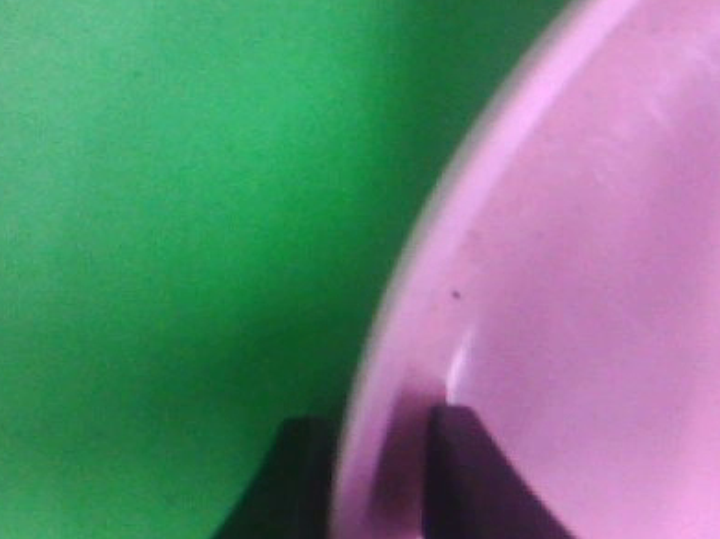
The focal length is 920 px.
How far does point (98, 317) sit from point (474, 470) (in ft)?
0.17

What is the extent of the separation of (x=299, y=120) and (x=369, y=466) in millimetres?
43

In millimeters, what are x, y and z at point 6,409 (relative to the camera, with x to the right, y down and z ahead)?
(-44, 18, 117)

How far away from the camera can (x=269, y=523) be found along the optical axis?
0.09 m

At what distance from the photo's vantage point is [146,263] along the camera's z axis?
0.12 meters

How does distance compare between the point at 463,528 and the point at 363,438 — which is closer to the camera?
the point at 463,528

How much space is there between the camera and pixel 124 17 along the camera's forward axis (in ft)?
0.35

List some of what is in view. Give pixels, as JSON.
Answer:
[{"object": "round pink plate", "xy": [652, 293]}]

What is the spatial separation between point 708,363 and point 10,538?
94mm

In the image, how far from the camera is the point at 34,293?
113mm

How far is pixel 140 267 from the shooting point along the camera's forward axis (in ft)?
0.38

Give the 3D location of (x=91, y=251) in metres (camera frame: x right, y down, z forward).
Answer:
(-0.033, -0.002, 0.113)

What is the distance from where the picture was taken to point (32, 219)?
0.365ft

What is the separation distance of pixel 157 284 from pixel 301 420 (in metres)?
0.03

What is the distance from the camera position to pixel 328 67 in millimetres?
112

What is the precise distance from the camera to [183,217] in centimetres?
11.4
